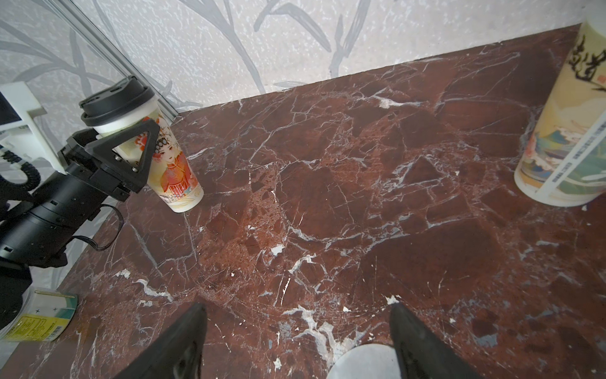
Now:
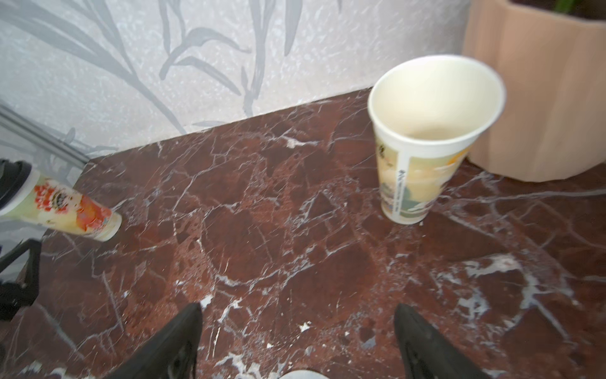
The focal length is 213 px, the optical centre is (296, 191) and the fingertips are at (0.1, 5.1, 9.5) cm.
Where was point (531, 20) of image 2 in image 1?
out of view
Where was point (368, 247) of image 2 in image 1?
[490, 226]
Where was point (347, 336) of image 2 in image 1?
[452, 324]
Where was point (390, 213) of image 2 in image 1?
[533, 189]
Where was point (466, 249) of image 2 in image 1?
out of view
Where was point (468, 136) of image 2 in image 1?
out of view
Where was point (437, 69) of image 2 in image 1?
out of view
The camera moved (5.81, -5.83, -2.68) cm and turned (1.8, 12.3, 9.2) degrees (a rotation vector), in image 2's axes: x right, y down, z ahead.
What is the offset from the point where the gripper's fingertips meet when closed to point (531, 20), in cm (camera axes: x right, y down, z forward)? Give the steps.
Match in image 1: out of view, so can't triangulate
Estimated depth ≈ 15.1 cm
Right of the camera ≈ 16.7 cm
Down from the camera ≈ -11.3 cm
From the fingertips = (right, down, depth) - fingertips = (16.7, -11.3, 15.1) - (0.1, 5.1, 9.5) = (16.6, -16.4, 5.6) cm
Between the fingers? no
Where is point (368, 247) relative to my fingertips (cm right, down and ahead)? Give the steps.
Match in image 1: (490, 226)
Lens distortion: small
Corrected for the turn = (490, 226) rotated by (-1.8, -12.3, -9.2) degrees = (423, 204)
Parallax in x = 423 - 368 = 55 px
Pixels from centre = 423 - 296 = 127 px
Depth = (focal length * move right - pixels from centre * move ahead) / parallax = (213 * 5.81 - 127 * (-2.68)) / 55 = (1237.53 - (-340.36)) / 55 = 1577.89 / 55 = 28.7 cm
Right of the camera ≈ 9.7 cm
Down from the camera ≈ 7.1 cm
From the fingertips = (right, down, depth) - fingertips = (9.7, 7.1, 28.7) - (0.1, 5.1, 9.5) = (9.6, 2.0, 19.2) cm
Between the fingers? no
